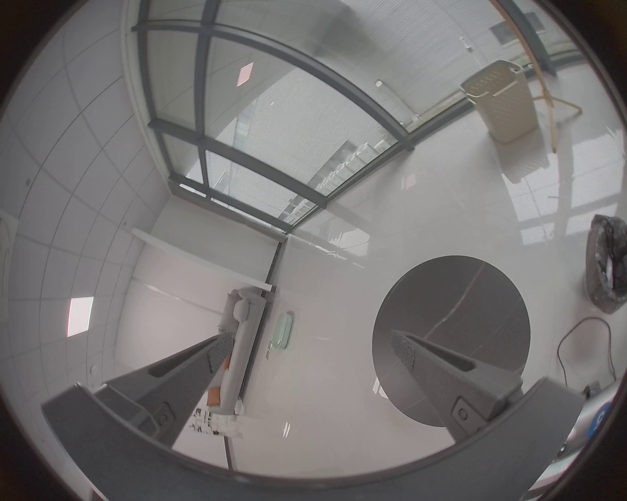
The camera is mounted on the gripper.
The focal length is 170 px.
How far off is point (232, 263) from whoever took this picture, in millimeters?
around 3017 mm
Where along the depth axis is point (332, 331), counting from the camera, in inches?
around 51.4 in
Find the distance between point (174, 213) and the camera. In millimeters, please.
around 2497 mm
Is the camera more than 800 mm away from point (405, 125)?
yes
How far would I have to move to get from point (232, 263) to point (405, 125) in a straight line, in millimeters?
around 3266 mm
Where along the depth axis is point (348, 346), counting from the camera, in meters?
around 1.082 m
